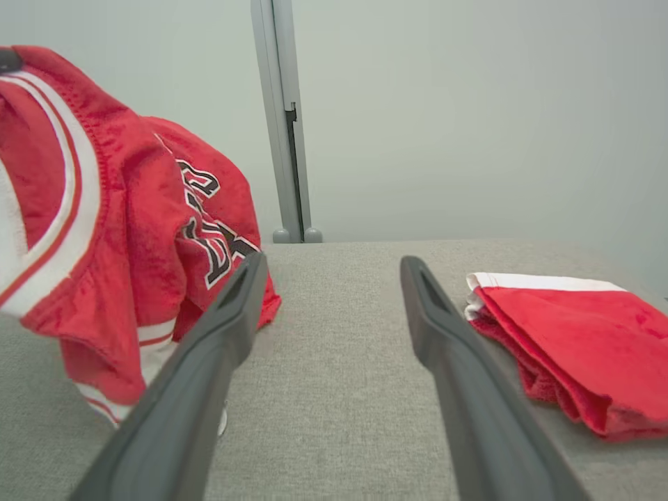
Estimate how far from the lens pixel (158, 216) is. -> Along the camera's viewing axis, pixel (158, 216) is 0.180 m out.
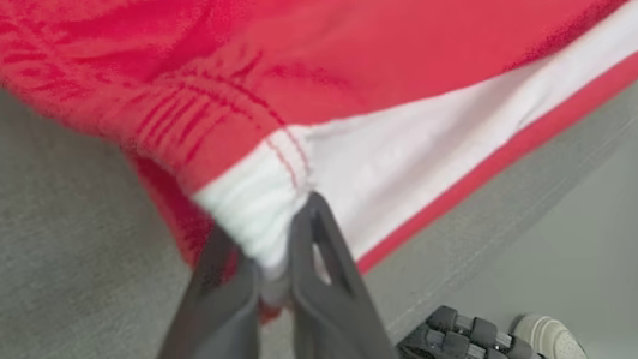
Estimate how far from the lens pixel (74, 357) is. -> Along the camera's viewing axis, pixel (74, 357) is 0.142 m out.
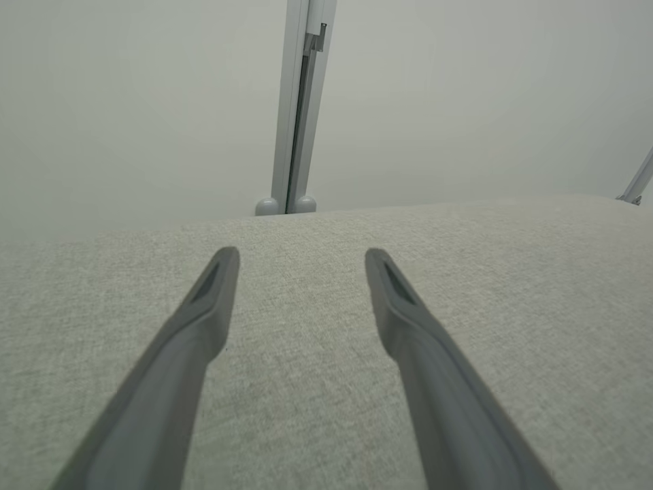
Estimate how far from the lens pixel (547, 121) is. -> Along the camera's viewing axis, pixel (547, 121) is 0.718 m out.
